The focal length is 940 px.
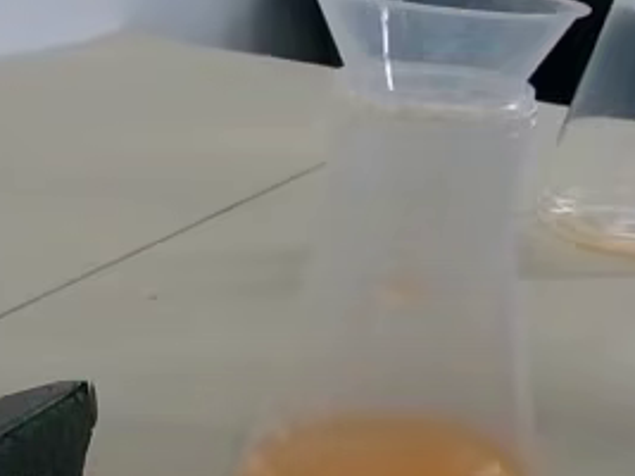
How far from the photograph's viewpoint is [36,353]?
345mm

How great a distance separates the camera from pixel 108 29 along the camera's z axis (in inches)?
34.61

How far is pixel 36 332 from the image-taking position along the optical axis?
362 millimetres

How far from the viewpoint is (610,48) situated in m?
0.435

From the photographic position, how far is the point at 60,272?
414 mm

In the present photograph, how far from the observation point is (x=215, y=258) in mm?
445

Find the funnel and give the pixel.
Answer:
[443,27]

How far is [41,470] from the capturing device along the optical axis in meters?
0.084

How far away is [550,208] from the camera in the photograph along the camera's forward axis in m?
0.476

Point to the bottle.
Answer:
[405, 265]
